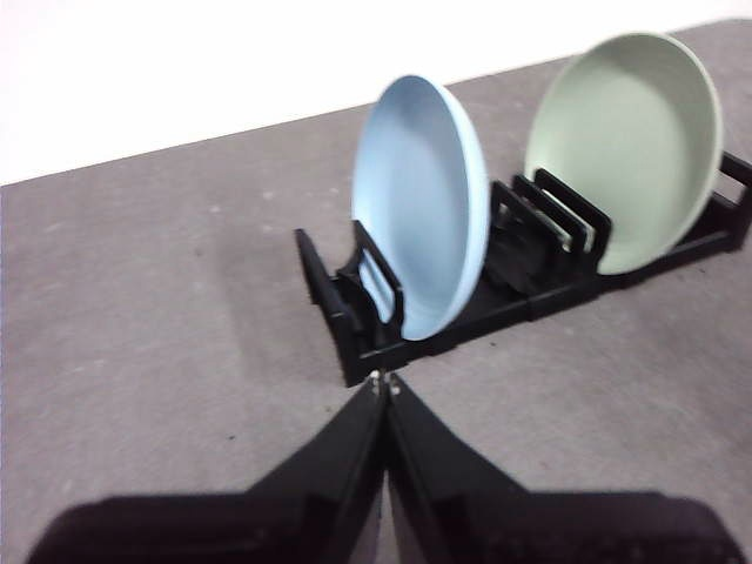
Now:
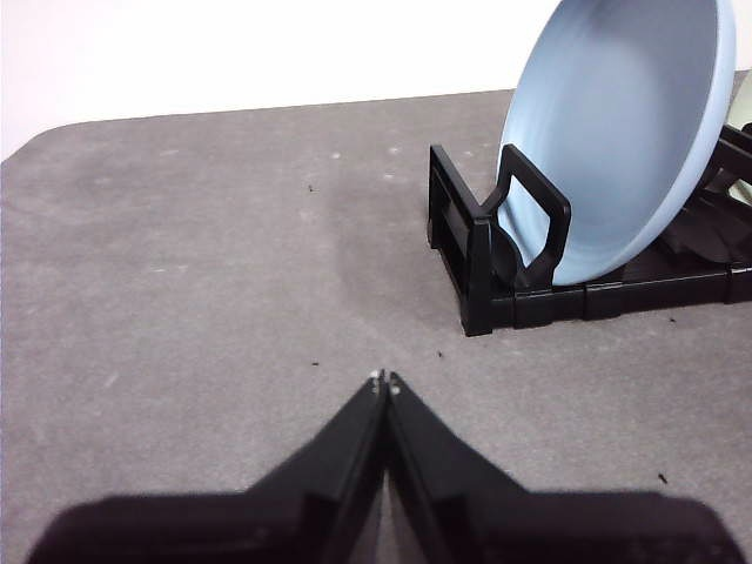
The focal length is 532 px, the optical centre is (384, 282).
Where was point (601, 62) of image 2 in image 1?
[416, 153]
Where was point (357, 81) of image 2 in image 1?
[223, 116]
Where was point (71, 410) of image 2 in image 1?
[42, 521]
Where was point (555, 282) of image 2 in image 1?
[405, 337]
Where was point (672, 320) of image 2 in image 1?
[493, 344]
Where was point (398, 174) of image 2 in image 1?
[276, 224]
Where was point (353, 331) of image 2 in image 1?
[258, 401]
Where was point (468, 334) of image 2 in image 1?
[347, 385]
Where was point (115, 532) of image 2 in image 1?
on the gripper
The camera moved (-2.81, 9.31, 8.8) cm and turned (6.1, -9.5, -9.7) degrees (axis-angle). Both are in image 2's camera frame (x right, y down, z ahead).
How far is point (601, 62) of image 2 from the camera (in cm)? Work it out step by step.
In image 1: (416, 153)
Lens distortion: small
Corrected for the turn = (416, 153) rotated by (-6.1, 9.5, 9.7) degrees = (521, 224)
Shift in y = 224 − 62 = 162 px
Pixels from centre = 224 − 282 = -58 px
Depth = (focal length × move down − pixels from centre × move ahead) ÷ shift = (532 × 9.31 − (-58) × 8.8) ÷ 162 = (4952.92 − (-510.4)) ÷ 162 = 5463.32 ÷ 162 = 33.7 cm
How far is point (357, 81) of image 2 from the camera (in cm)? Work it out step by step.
In image 1: (223, 116)
Lens distortion: small
Corrected for the turn = (223, 116) rotated by (-6.1, 9.5, 9.7) degrees = (342, 164)
Shift in y = 164 − 81 = 83 px
Pixels from centre = 164 − 282 = -118 px
Depth = (focal length × move down − pixels from centre × move ahead) ÷ shift = (532 × 9.31 − (-118) × 8.8) ÷ 83 = (4952.92 − (-1038.4)) ÷ 83 = 5991.32 ÷ 83 = 72.2 cm
